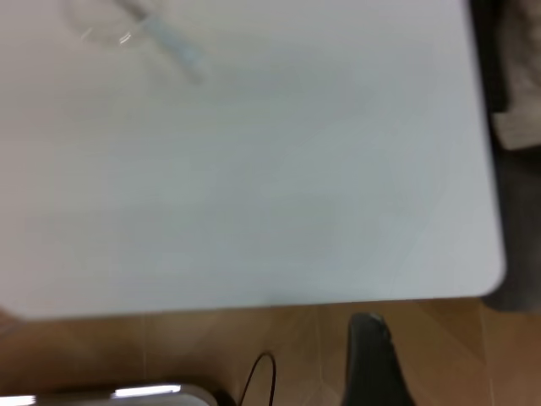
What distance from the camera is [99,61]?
1.466 ft

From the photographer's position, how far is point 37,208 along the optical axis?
42.6 cm

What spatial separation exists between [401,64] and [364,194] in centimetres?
12.6

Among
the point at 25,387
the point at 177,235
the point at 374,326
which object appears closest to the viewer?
the point at 374,326

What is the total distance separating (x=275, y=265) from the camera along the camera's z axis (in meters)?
0.440

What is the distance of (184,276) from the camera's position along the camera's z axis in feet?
1.414

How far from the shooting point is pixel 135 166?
0.439 meters

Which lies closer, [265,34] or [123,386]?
[265,34]

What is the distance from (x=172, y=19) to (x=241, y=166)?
145 mm

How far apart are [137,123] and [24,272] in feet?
0.503

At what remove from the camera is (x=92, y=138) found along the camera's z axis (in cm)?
43.8

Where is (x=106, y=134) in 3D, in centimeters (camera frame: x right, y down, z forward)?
(-13.6, -6.3, 44.0)

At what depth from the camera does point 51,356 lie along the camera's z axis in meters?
1.116

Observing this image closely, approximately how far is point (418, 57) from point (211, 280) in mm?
275

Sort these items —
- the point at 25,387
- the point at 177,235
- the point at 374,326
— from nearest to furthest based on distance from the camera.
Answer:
the point at 374,326 → the point at 177,235 → the point at 25,387

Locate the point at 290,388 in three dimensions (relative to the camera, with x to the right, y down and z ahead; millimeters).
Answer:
(54, 402, 1150)

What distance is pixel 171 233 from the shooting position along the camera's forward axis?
0.434 m

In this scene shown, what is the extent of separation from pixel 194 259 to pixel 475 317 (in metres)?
0.975

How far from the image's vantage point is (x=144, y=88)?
17.64 inches

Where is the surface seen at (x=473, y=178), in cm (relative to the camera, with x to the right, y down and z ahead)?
(18.7, -2.7, 46.6)

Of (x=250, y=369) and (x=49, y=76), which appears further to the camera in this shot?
(x=250, y=369)

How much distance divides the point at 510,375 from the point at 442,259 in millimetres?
927

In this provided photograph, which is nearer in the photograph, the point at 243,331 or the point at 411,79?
the point at 411,79
